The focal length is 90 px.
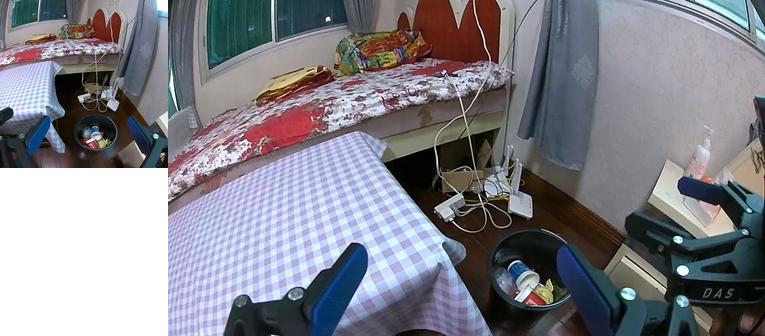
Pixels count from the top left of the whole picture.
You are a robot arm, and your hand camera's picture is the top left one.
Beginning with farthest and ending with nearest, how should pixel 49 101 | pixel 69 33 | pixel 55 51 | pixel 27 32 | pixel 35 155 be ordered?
pixel 27 32 → pixel 69 33 → pixel 55 51 → pixel 35 155 → pixel 49 101

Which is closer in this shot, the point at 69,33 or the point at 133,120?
the point at 133,120

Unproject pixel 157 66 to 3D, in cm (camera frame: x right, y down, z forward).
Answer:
(54.5, -13.9, 52.1)

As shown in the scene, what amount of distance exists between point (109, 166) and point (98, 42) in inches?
49.88

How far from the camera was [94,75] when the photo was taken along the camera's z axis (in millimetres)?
1213

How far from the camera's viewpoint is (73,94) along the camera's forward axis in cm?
104.8

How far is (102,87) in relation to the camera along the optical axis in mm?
1050

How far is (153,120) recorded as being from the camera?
0.570 m

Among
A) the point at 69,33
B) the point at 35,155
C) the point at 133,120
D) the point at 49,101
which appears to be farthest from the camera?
the point at 69,33

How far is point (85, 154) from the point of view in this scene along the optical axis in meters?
0.516

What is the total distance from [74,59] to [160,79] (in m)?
0.751

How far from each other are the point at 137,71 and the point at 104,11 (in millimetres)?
1115

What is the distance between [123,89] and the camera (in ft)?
3.259

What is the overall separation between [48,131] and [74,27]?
5.357ft

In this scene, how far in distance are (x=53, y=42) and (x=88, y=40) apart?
0.539 metres

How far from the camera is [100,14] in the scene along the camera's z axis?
1.154 metres

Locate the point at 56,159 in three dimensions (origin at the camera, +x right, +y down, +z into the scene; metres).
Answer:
(-0.206, 0.525, 0.459)

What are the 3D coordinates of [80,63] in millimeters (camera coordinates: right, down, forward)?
(-35, -202, 873)

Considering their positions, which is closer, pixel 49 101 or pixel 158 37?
pixel 49 101

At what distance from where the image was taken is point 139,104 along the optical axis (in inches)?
29.43

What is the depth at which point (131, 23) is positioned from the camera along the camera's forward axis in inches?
26.96

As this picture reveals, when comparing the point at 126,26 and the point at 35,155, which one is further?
the point at 126,26

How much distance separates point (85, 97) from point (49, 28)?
199.1 cm
